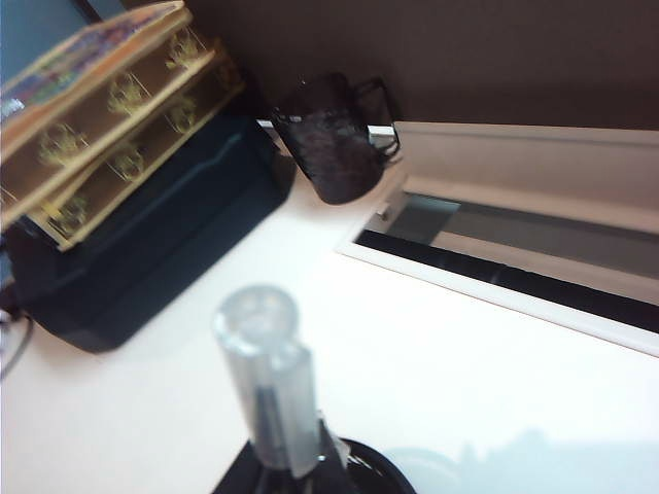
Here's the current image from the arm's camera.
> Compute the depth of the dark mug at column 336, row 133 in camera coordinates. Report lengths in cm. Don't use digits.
forty-one centimetres
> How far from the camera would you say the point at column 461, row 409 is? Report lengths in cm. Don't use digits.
twenty-seven centimetres
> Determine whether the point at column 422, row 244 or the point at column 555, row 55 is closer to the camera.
the point at column 555, row 55
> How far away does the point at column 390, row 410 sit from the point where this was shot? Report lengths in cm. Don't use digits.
twenty-nine centimetres
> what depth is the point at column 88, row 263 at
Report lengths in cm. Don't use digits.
forty centimetres
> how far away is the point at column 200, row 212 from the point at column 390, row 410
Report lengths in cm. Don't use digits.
twenty-six centimetres
